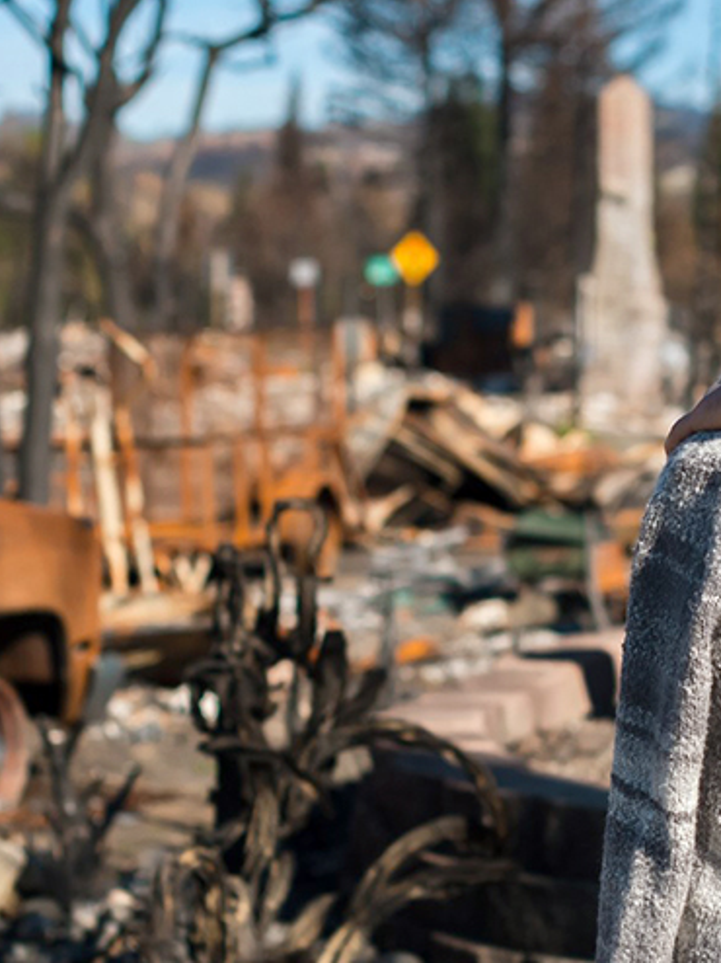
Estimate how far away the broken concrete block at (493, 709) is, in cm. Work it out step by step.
Edge pixels: (417, 701), (534, 703)
Physical span ≈ 34.2 cm
Span in the image = √((534 − 417)² + (703 − 701)²) = 117 px
Focal length ≈ 1800 px
Distance = focal length × physical span / span in the image = 1800 × 34.2 / 117 = 526.2 cm
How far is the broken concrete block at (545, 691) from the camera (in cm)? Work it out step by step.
Edge pixels: (463, 684), (589, 693)
Physical span ≈ 39.6 cm
Span in the image = √((589 − 463)² + (693 − 684)²) = 126 px
Distance = focal length × physical span / span in the image = 1800 × 39.6 / 126 = 565.7 cm
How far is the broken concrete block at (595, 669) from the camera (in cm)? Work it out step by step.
Edge pixels: (520, 655), (622, 655)
Physical span ≈ 33.7 cm
Span in the image = 622 − 520 = 102 px
Distance = focal length × physical span / span in the image = 1800 × 33.7 / 102 = 594.7 cm
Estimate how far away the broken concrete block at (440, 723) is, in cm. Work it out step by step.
Edge pixels: (382, 713), (494, 739)
Physical span ≈ 32.1 cm
Span in the image = √((494 − 382)² + (739 − 713)²) = 115 px
Distance = focal length × physical span / span in the image = 1800 × 32.1 / 115 = 502.4 cm
